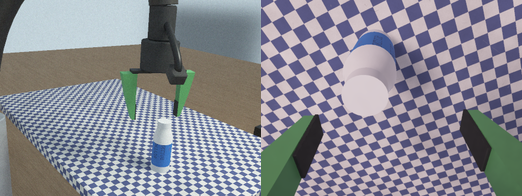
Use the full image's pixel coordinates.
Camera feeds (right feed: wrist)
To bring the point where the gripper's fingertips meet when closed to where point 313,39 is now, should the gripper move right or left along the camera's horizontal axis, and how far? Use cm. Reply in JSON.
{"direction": "left", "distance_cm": 8.9}

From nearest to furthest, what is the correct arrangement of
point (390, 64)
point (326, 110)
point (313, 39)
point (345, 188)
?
1. point (390, 64)
2. point (313, 39)
3. point (326, 110)
4. point (345, 188)

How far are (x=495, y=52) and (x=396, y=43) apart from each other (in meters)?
0.119

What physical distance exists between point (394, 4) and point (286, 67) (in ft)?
0.488

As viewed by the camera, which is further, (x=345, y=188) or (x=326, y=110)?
(x=345, y=188)

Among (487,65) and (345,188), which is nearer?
(487,65)

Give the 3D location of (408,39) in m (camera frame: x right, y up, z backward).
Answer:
(0.019, 0.067, -0.222)

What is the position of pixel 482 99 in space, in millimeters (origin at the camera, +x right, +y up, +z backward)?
(124, -2, -262)

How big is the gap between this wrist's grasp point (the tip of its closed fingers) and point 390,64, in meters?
0.044

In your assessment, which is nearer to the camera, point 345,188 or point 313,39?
point 313,39

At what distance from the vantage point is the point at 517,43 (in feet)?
0.742

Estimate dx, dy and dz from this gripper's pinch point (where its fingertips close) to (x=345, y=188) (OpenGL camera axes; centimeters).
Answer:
(-8.2, -14.6, -21.6)

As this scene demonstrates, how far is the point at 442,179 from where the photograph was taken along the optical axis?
33.9 cm

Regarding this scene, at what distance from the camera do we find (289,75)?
24.1cm

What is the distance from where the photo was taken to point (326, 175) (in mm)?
331

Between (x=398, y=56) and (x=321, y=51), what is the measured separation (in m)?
0.091

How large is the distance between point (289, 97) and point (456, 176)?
295mm

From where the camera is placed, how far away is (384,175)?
0.332 m

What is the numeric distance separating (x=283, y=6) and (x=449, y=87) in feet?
0.695

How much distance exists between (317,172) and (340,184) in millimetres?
46

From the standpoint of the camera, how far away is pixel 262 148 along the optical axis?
299 mm

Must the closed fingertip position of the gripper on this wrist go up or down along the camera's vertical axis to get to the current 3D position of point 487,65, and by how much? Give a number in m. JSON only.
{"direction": "up", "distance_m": 0.056}

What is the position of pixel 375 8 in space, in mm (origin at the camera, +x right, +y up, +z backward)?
(-17, 95, -207)

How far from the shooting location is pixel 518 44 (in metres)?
0.227

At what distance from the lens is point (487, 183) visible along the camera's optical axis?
34.5cm

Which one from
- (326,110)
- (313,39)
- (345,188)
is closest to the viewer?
(313,39)

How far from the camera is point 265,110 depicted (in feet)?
0.872
